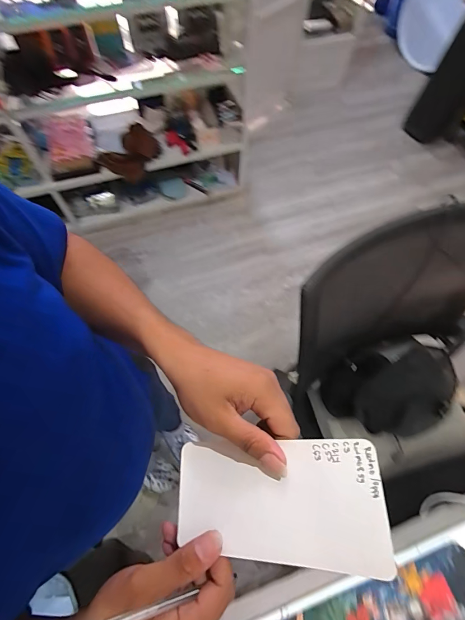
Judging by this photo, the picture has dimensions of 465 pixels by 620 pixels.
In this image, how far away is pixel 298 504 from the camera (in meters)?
0.25

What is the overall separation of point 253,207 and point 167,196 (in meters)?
0.48

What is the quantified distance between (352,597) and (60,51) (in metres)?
1.93

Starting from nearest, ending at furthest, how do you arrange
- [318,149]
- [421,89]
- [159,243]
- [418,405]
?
[418,405] < [159,243] < [318,149] < [421,89]

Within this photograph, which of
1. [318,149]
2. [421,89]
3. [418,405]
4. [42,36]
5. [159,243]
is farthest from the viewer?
[421,89]

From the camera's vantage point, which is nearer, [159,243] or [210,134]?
[210,134]

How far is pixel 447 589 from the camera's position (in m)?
0.54

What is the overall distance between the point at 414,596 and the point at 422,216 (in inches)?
24.51

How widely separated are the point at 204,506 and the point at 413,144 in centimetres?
244.7

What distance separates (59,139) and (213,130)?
72.2 cm

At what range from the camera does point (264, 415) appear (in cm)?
27.1

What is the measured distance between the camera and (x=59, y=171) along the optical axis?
60.76 inches

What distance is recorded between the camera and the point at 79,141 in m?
1.55

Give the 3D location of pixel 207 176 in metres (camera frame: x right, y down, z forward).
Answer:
(-0.142, -0.741, 1.826)

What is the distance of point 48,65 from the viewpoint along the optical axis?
1341mm

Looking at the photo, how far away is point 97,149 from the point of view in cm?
155.2

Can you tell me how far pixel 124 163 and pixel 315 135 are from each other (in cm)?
114.4

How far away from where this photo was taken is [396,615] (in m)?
0.53

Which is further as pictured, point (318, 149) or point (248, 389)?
point (318, 149)

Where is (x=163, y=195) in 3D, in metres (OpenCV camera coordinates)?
(-0.377, -0.630, 1.803)

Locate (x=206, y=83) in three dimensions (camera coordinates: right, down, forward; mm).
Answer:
(-116, -1009, 1459)

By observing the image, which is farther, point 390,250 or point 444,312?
point 444,312

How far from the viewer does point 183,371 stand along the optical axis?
29.7 cm
